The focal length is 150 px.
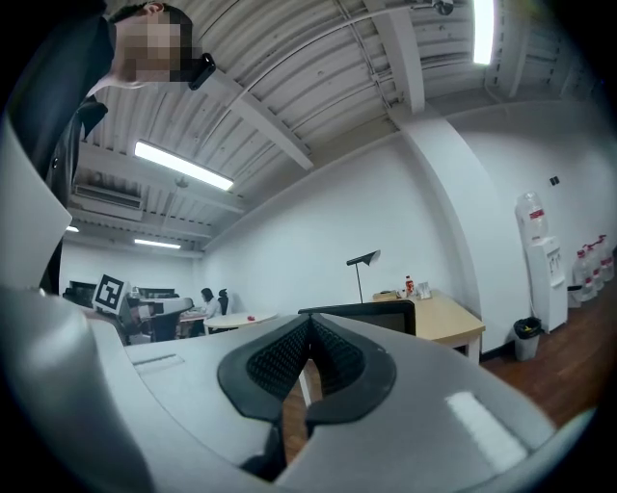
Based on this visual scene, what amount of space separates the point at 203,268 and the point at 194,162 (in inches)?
159.77

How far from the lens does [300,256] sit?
209.1cm

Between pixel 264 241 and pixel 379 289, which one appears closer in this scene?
pixel 379 289

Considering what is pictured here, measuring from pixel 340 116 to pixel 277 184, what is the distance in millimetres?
1469

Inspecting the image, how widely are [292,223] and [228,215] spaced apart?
2042mm

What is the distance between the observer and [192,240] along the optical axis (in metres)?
4.345

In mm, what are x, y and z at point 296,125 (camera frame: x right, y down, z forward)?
(-199, -1543, 1603)

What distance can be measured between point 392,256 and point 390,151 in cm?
132.4

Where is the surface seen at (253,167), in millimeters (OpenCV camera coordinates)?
(-976, -1264, 2169)

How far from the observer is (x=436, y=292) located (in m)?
1.058

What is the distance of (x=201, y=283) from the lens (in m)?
4.139

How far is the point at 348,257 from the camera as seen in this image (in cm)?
171.7

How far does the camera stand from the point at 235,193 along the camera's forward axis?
8.913 feet

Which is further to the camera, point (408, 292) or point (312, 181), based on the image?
point (312, 181)

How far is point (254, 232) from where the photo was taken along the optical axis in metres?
2.754

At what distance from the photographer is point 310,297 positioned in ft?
6.309

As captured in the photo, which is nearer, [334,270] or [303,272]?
[334,270]
